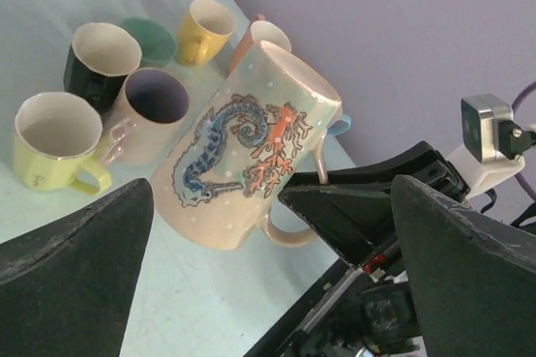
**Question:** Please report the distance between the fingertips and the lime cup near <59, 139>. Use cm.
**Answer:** The fingertips are 40 centimetres from the lime cup near <59, 139>.

